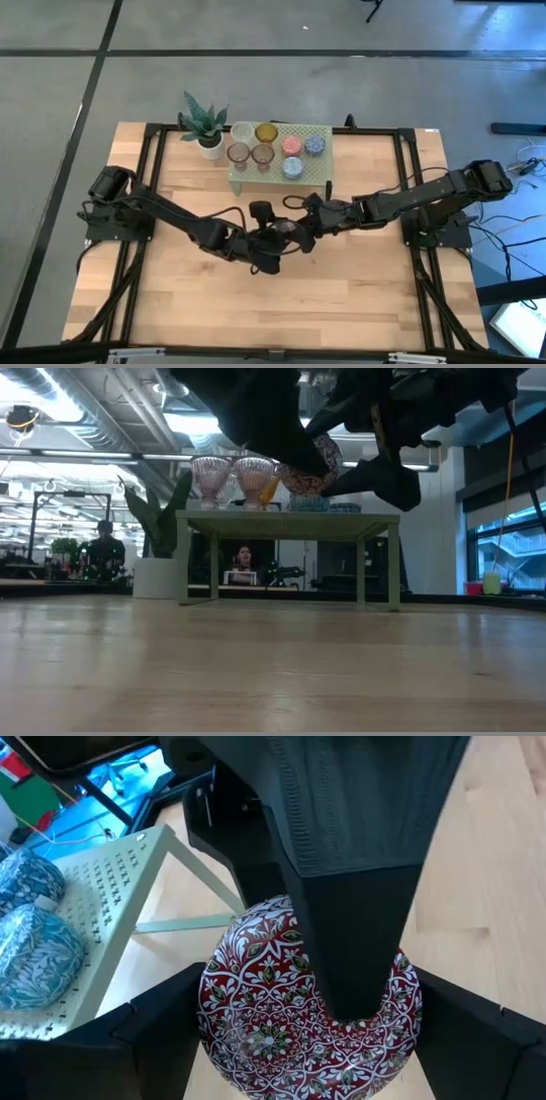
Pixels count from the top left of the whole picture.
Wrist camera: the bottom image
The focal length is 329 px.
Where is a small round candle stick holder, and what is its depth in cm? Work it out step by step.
Location: (279, 1019)
Edge pixels: (205, 967), (405, 1063)
Span in the image = √((405 - 205)² + (1063 - 967)²) = 222 px
Actual span ≈ 6.2 cm
Depth = focal length × actual span / span in the image = 329 × 6.2 / 222 = 9.2 cm
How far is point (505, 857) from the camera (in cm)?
25.1
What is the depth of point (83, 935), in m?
0.228
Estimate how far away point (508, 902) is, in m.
0.234
